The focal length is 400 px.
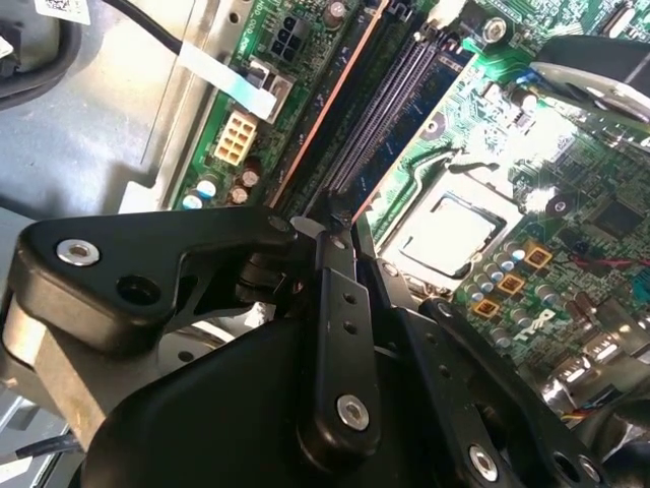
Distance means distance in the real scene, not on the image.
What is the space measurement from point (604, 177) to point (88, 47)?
22.6 centimetres

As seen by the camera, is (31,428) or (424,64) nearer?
(424,64)

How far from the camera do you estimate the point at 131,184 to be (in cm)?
17.9

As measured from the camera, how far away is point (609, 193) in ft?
0.60

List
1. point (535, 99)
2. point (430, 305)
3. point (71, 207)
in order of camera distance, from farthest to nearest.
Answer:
1. point (71, 207)
2. point (535, 99)
3. point (430, 305)

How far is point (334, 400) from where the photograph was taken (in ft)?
0.21

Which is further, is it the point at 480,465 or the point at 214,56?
the point at 214,56

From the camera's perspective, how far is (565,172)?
0.18 meters

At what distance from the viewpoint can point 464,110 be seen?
6.31 inches

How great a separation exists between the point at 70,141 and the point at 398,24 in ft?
0.49

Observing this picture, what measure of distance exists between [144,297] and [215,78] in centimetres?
9.2

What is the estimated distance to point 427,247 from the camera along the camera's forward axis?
18.9cm

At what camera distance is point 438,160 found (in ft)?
0.56

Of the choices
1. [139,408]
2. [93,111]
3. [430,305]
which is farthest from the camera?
[93,111]

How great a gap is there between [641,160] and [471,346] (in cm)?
13.5

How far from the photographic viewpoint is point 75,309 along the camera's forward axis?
0.07m

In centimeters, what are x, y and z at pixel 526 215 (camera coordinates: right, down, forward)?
(9.4, -1.3, 18.6)

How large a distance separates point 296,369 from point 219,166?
115 mm

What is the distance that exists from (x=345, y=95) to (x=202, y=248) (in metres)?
0.09

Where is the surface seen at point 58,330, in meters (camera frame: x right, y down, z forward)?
(-0.045, 0.015, 0.068)

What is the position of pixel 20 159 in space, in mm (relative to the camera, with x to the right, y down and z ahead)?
(-140, -39, 184)

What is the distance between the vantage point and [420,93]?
14.4 cm

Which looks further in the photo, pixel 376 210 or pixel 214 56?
pixel 376 210
